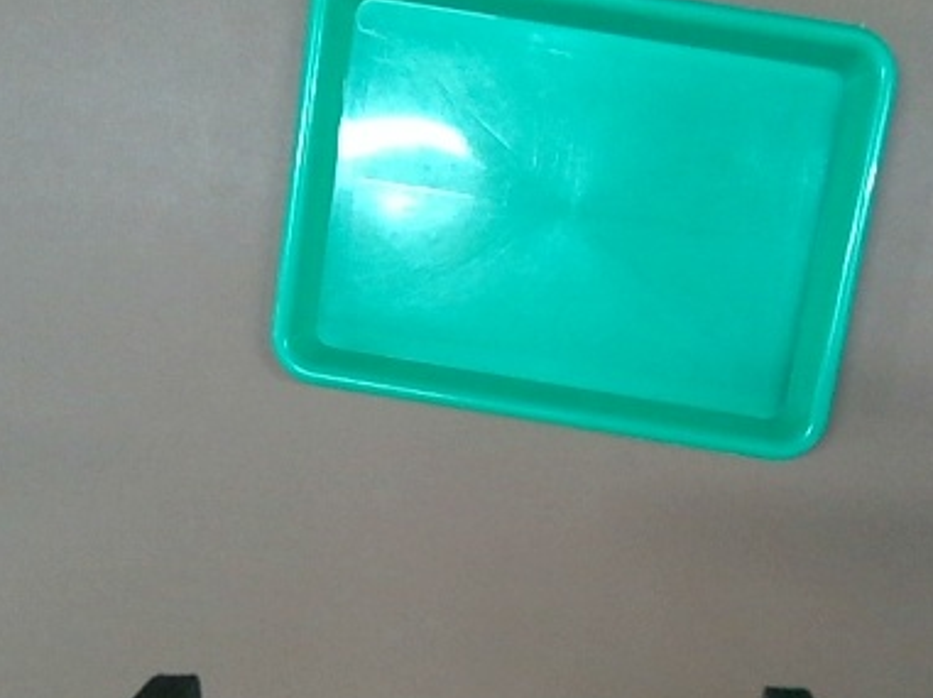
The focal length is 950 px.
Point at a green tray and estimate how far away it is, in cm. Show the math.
Position in the image: (579, 202)
Edges: (295, 161), (861, 249)
Size in pixels = √((861 - 295)² + (249 - 161)²) = 573 px
Actual size ≈ 33.6 cm
Depth = focal length × actual size / size in pixels = 950 × 33.6 / 573 = 55.7 cm
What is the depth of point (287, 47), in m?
0.568
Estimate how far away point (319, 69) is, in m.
0.553
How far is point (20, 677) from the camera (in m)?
0.637
